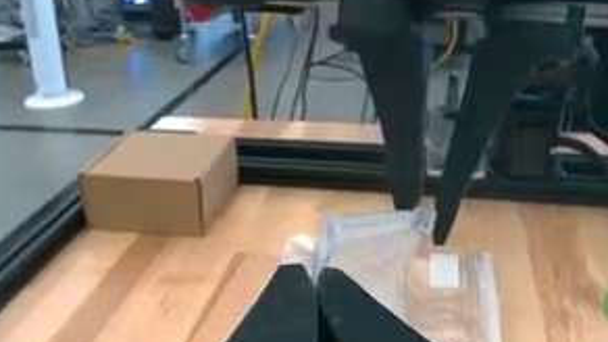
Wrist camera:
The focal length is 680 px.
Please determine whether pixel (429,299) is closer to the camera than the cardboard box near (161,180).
Yes.

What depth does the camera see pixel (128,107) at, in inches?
I'd estimate 128.2 in.

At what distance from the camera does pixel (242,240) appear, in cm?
It's 54.1 cm away.

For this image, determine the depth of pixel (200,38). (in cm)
Around 392.9 cm.

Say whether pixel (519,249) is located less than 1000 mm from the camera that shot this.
Yes.

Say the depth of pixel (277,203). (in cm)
It's roughly 60.0 cm from the lens.

